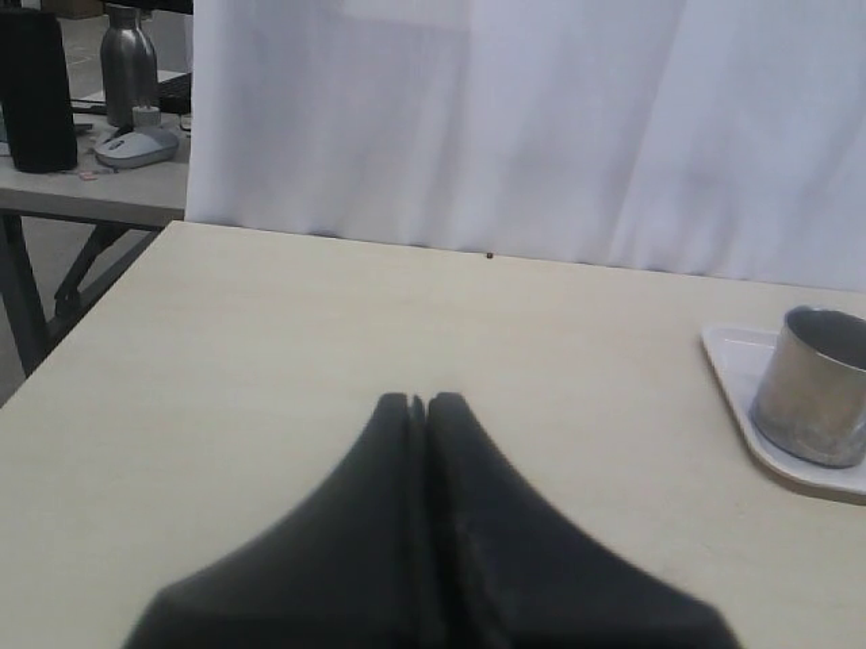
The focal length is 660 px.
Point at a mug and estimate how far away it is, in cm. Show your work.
Position in the image: (809, 402)
Edge pixels: (807, 307), (807, 459)
Size in pixels = 459 − 307 = 152 px
Actual size ≈ 10.8 cm
Distance from the camera = focal length × actual size / size in pixels = 660 × 10.8 / 152 = 46.9 cm
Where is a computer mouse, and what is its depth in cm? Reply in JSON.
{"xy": [149, 145], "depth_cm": 83.4}
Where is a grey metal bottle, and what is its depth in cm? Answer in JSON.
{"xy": [127, 54], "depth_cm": 89.7}
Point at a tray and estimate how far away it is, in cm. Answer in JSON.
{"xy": [738, 352], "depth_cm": 57.0}
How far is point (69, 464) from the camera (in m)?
0.377
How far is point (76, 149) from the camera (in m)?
0.779
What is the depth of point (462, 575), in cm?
6.2
